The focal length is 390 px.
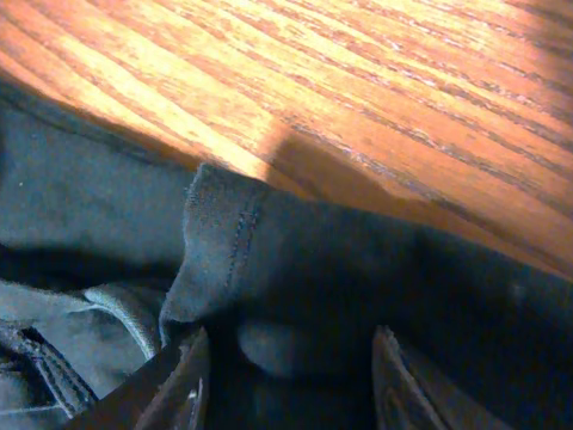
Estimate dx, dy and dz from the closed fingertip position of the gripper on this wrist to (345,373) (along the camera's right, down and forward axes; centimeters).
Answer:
(1.4, 0.5, 0.0)

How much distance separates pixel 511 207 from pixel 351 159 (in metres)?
0.041

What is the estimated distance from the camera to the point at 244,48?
0.380 ft

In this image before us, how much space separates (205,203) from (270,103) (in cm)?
3.6

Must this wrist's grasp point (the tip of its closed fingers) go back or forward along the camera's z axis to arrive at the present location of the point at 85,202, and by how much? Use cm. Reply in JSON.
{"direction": "forward", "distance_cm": 2.1}

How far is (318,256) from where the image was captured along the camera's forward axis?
9.5cm

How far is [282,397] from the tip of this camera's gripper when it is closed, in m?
0.012

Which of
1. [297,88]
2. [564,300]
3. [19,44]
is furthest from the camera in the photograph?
[19,44]

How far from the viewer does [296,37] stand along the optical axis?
111mm

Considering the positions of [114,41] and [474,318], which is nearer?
[474,318]

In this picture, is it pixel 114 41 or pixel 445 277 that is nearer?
pixel 445 277

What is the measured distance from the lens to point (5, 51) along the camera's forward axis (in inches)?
5.62

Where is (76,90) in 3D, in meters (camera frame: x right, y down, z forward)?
(-0.072, -0.043, 0.133)

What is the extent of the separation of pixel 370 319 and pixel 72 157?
100 mm

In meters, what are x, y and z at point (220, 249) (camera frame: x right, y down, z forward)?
(-0.016, 0.008, 0.096)

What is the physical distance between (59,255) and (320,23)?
0.103 meters

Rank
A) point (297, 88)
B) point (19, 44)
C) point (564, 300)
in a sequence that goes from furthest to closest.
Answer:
point (19, 44)
point (297, 88)
point (564, 300)

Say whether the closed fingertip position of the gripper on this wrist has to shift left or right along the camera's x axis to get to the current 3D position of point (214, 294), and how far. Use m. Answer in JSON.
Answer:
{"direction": "left", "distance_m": 0.019}

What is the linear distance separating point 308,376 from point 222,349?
0.022 meters

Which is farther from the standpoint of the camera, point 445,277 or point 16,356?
point 16,356

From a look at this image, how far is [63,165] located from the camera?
119 millimetres

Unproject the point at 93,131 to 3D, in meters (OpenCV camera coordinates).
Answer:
(-0.062, -0.027, 0.125)

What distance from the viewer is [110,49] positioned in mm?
129

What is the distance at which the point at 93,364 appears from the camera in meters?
0.108

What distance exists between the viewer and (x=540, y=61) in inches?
3.68

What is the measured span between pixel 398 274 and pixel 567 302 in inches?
1.48

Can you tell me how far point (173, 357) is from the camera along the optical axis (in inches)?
2.92
